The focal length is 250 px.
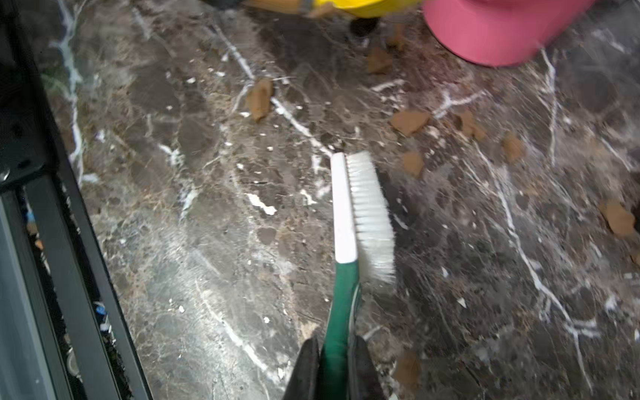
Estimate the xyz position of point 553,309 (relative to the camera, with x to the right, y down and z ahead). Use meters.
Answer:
(0.216, 0.094, 0.220)

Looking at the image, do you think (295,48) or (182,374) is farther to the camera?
(295,48)

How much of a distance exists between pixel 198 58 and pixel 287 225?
0.203 m

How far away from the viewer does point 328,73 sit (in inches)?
11.23

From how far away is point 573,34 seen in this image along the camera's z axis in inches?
12.35

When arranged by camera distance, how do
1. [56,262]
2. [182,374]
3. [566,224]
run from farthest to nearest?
[566,224]
[56,262]
[182,374]

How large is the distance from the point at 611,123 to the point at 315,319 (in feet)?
1.278

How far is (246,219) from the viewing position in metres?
0.237

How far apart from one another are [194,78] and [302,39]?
127 mm

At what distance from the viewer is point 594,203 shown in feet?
0.821

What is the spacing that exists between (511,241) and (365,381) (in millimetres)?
242

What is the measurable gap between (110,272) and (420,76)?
358 mm

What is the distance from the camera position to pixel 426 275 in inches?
8.89

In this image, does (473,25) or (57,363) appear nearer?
(57,363)

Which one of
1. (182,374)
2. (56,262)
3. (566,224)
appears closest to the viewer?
(182,374)

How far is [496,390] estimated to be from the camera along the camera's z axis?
0.661 ft

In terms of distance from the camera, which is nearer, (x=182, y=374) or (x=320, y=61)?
(x=182, y=374)

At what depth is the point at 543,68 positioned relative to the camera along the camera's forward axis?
297 mm

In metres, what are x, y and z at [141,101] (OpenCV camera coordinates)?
(-0.183, -0.095, 0.269)

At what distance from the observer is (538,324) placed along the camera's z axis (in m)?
0.216

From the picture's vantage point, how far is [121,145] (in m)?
0.254

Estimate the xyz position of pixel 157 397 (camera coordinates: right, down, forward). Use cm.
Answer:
(-12.7, 14.3, 19.7)

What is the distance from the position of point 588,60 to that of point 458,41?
0.594 feet
